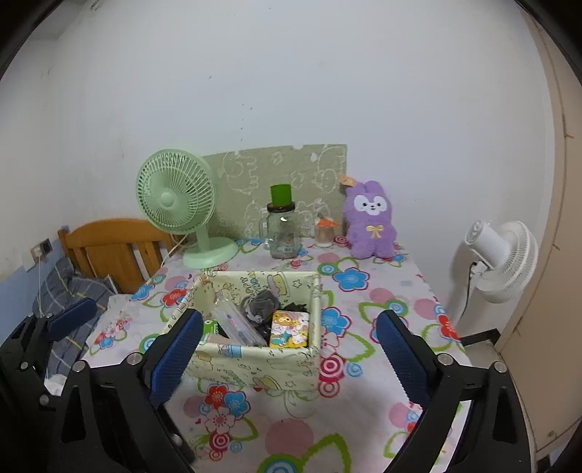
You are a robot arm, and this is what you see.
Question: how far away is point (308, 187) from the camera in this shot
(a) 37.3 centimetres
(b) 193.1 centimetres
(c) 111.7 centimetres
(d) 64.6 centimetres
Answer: (d) 64.6 centimetres

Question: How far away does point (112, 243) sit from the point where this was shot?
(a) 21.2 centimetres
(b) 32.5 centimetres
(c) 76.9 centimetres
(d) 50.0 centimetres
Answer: (c) 76.9 centimetres

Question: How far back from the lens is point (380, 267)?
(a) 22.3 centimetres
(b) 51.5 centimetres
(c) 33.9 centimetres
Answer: (b) 51.5 centimetres

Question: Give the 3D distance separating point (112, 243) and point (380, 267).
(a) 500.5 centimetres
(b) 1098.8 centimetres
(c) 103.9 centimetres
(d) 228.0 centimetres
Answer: (c) 103.9 centimetres

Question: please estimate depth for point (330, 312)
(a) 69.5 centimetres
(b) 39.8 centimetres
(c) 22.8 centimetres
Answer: (b) 39.8 centimetres

